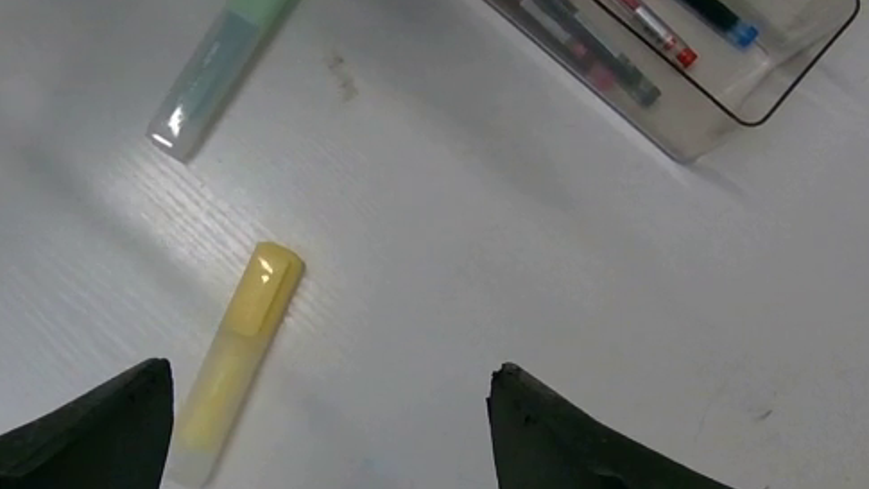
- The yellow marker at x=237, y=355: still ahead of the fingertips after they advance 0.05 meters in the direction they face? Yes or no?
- yes
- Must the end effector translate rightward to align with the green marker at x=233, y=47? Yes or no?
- no
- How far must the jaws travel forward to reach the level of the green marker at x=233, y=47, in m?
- around 0.221 meters
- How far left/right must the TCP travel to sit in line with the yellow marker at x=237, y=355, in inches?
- left 1.9 inches
